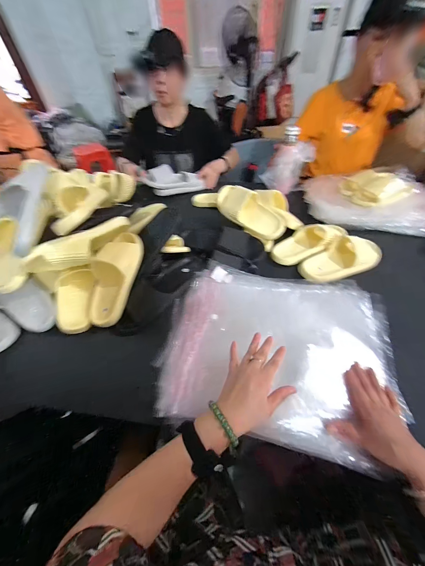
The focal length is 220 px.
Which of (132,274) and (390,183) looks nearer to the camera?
(132,274)

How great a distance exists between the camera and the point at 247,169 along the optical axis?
4.813 feet

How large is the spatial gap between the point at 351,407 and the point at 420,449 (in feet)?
0.30

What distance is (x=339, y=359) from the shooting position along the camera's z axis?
461 mm

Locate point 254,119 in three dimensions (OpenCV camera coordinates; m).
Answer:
(0.451, -1.735, 2.384)

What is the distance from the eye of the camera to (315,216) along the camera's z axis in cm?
81.2

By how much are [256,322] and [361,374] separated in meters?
0.22

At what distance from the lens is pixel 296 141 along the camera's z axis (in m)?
0.83

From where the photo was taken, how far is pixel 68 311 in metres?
0.55

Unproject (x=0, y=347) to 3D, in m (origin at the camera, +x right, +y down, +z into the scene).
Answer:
(-0.481, 0.146, 0.510)

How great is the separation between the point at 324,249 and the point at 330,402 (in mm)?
417

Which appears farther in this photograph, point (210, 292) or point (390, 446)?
point (210, 292)

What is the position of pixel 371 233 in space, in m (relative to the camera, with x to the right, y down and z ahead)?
(0.585, -0.183, 0.827)

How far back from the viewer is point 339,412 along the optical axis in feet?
1.27

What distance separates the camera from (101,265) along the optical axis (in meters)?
0.55

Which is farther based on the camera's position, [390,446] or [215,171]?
[215,171]

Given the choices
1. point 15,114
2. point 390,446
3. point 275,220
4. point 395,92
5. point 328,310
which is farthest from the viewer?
point 15,114

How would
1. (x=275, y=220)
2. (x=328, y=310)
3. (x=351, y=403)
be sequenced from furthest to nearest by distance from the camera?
(x=275, y=220) > (x=328, y=310) > (x=351, y=403)

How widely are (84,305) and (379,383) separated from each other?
66.6 centimetres

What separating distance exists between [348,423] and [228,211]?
622 mm

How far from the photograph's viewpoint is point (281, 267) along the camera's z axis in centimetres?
65.3

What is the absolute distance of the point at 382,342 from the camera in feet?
1.54

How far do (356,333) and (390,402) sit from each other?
137 mm
